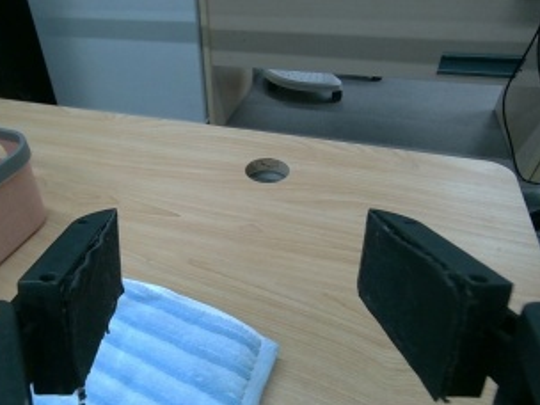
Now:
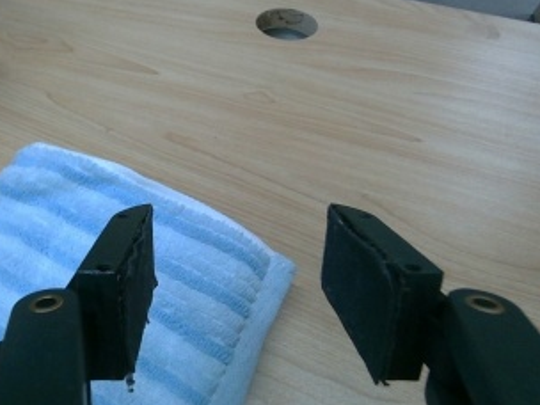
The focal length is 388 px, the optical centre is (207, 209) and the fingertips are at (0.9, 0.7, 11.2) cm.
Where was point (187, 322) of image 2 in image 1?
[212, 385]
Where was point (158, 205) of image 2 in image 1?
[189, 311]
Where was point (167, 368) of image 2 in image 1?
out of view
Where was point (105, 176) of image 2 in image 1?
[154, 296]
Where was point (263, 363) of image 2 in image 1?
out of view
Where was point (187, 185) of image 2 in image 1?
[205, 296]
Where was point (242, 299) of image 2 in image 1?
[244, 368]
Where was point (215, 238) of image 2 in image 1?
[226, 331]
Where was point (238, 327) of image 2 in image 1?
[244, 386]
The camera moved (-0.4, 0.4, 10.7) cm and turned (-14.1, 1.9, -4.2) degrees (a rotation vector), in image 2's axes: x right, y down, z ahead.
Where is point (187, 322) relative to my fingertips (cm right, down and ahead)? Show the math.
Same point in image 1: (212, 385)
Lens distortion: small
Without the rotation = (212, 385) rotated by (14.1, -1.9, 4.2) degrees = (191, 279)
Disparity in y = 279 - 322 = -43 px
Pixels from centre = 279 - 209 = 70 px
Depth = (focal length × move down - pixels from centre × move ahead) / disparity = (388 × 0.4 - 70 × 10.7) / (-43) = (155.2 - 749) / (-43) = -593.8 / (-43) = 13.8 cm
Right of the camera = (x - centre x) × depth / focal length = (187 - 207) × 13.8 / 388 = -0.7 cm
Down from the camera = (y - centre y) × depth / focal length = (322 - 209) × 13.8 / 388 = 4.0 cm
Offset = (right, down, depth) - fingertips = (-0.7, 4.0, 13.8) - (0.9, 0.7, 11.2) = (-1.6, 3.3, 2.6) cm
Would the fingertips close on that exact spot? no
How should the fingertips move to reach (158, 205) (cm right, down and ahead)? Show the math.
Same point in image 1: (189, 311)
Lens distortion: small, but the shift is too small to rely on once the turn is undone
Depth by eye ≈ 17.0 cm
Right of the camera = (x - centre x) × depth / focal length = (158 - 207) × 17.0 / 388 = -2.1 cm
Down from the camera = (y - centre y) × depth / focal length = (205 - 209) × 17.0 / 388 = -0.2 cm
Offset = (right, down, depth) - fingertips = (-2.1, -0.2, 17.0) - (0.9, 0.7, 11.2) = (-3.0, -0.9, 5.8) cm
Would the fingertips close on that exact spot? no
